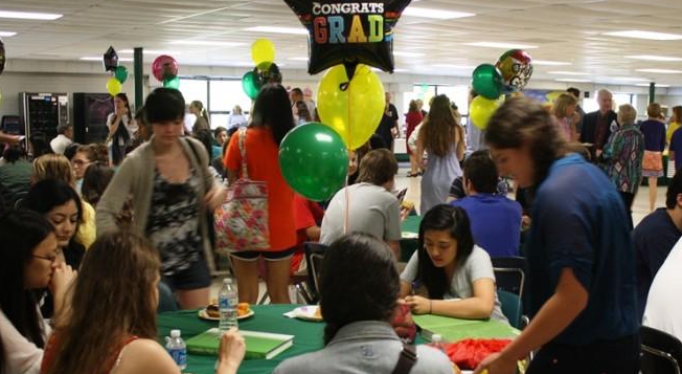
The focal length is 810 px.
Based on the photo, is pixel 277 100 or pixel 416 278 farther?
pixel 277 100

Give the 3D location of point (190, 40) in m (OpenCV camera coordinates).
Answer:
(-2.39, -2.33, 13.08)

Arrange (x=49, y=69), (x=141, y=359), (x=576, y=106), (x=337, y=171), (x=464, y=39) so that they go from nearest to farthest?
(x=141, y=359)
(x=337, y=171)
(x=576, y=106)
(x=464, y=39)
(x=49, y=69)

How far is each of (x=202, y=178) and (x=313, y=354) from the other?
2098mm

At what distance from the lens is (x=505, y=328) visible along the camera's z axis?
3.01 metres

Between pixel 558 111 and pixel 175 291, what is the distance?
5.29m

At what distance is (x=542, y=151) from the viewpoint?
7.35 feet

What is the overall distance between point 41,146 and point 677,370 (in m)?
7.21

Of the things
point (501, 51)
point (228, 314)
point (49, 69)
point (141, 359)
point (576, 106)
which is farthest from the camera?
point (49, 69)

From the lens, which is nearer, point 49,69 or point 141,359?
point 141,359

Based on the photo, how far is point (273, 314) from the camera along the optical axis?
10.7ft

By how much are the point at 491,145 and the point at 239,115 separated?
48.0 feet

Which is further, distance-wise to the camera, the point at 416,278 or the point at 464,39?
the point at 464,39

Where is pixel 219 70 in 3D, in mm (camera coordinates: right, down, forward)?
(-3301, -3151, 22257)

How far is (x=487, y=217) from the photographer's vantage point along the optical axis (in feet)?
13.8

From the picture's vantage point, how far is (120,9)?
907 cm

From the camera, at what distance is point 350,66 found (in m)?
4.03

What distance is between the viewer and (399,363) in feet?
5.34

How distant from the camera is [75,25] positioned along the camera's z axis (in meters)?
10.8

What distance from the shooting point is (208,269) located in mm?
3739

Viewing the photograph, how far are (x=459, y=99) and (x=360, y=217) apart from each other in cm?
2456

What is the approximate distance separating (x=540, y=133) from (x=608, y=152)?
22.1 feet

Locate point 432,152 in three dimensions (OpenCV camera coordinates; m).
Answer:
(0.73, -0.27, 6.42)
